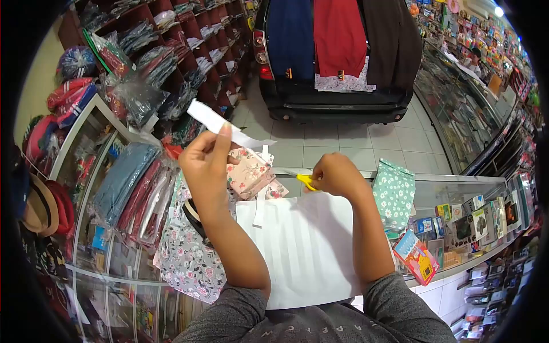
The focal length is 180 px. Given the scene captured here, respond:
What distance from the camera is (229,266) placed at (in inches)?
11.60

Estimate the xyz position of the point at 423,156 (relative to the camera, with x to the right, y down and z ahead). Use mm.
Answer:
(1779, -153, 1644)

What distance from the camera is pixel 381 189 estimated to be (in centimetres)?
41.5

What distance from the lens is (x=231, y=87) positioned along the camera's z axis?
1.929 meters

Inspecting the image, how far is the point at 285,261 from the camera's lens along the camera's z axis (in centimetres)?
42.0

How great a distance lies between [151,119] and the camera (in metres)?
0.815

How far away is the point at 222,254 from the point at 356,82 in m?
1.392

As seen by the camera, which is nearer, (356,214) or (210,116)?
(210,116)

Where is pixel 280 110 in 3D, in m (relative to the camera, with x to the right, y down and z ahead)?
(-0.006, -0.513, 1.485)

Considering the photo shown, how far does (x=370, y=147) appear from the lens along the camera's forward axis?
69.04 inches

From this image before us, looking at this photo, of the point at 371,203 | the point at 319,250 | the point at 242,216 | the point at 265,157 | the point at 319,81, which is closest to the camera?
the point at 371,203

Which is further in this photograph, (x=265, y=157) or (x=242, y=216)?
(x=265, y=157)

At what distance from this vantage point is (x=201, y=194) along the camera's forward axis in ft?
0.751

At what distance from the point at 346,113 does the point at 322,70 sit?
492 mm

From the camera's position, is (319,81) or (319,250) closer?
(319,250)

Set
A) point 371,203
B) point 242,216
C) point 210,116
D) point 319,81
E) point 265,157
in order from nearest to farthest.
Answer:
1. point 210,116
2. point 371,203
3. point 242,216
4. point 265,157
5. point 319,81

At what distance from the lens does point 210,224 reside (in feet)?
0.815

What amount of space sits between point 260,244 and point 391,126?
212.1 cm

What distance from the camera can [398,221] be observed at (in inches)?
14.27

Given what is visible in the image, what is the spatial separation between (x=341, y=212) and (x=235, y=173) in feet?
1.057

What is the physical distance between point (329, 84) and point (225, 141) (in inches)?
48.52

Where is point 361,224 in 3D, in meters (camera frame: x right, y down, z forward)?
(0.151, 0.104, 0.292)

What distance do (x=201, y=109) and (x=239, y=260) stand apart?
0.888 feet
